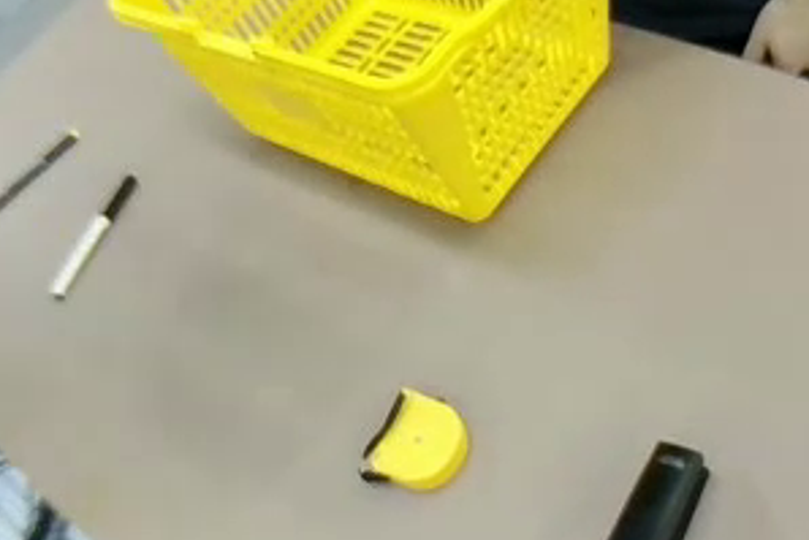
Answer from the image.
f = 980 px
Prompt: will need to grip the tape measure @ column 422, row 443, how wide is it
Response: About 5.9 centimeters.

